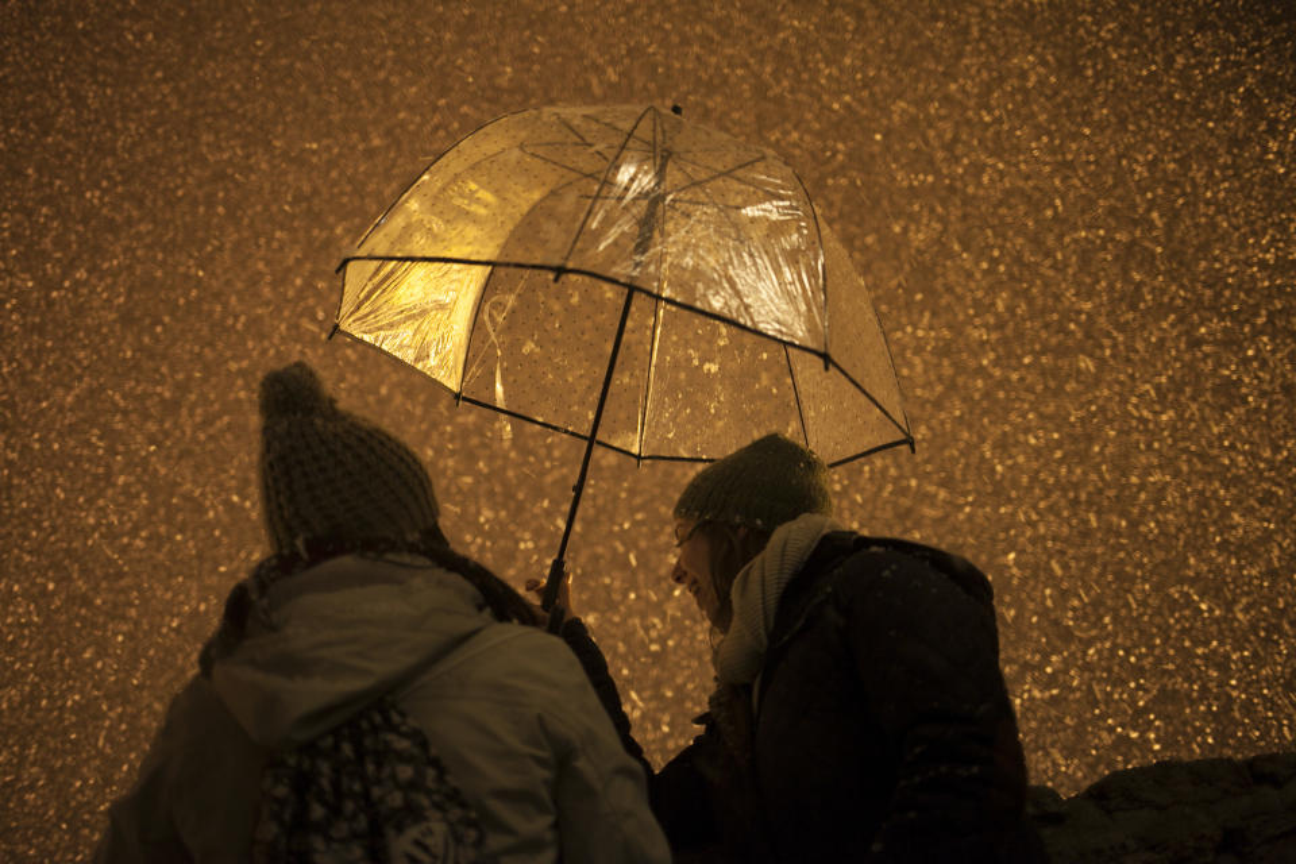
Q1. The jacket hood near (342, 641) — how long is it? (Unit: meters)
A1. 0.32 m

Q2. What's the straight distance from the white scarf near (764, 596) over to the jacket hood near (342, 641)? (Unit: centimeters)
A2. 68 cm

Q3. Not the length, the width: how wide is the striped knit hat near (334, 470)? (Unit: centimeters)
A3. 25 cm

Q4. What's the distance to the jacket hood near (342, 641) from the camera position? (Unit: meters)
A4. 2.00 m

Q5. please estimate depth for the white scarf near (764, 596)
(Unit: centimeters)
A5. 244 cm

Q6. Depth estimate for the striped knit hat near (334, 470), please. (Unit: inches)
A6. 84 in

